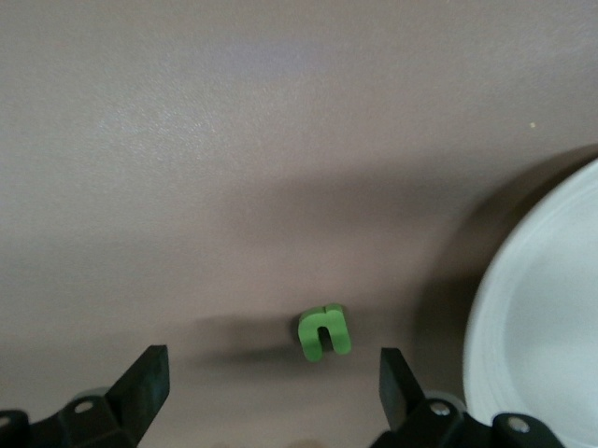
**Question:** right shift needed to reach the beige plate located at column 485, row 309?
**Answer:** Yep.

